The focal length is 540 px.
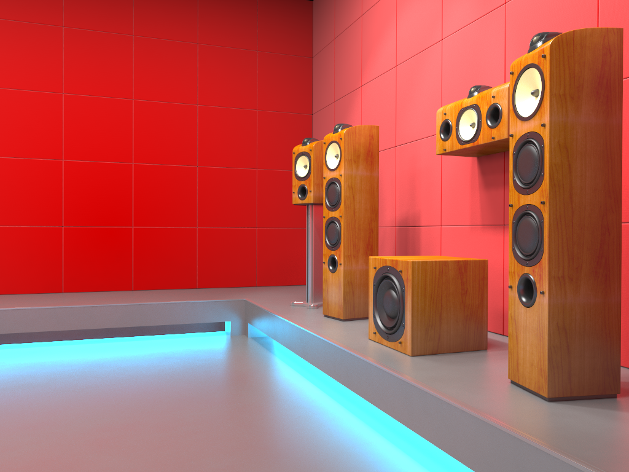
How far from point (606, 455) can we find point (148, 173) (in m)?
3.83

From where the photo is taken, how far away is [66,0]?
13.4ft

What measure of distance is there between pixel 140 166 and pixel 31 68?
3.38ft

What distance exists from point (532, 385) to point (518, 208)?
20.4 inches

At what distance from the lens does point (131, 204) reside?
4.27 meters

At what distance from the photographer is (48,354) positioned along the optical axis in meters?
3.15

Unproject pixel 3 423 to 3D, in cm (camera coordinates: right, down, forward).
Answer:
(-115, 70, 202)

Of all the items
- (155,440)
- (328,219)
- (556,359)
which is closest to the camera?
(556,359)

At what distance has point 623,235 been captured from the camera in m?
1.89

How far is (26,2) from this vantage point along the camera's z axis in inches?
158

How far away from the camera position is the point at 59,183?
4.09 meters

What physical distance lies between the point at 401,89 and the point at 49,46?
2661 millimetres

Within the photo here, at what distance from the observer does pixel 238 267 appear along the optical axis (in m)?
4.57

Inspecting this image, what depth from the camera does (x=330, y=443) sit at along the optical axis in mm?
1844

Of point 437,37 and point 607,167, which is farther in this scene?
point 437,37

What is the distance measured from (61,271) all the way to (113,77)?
154 cm

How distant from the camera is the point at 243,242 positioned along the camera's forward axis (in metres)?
4.59

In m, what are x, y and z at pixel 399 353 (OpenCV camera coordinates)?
(0.33, 0.45, 2.10)

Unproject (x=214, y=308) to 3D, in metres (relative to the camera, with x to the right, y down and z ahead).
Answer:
(-0.68, 0.49, 3.70)

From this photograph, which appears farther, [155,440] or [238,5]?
[238,5]

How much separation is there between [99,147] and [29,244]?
88 centimetres

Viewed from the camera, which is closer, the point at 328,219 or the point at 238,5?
the point at 328,219

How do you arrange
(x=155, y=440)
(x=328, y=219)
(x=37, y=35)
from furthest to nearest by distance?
1. (x=37, y=35)
2. (x=328, y=219)
3. (x=155, y=440)
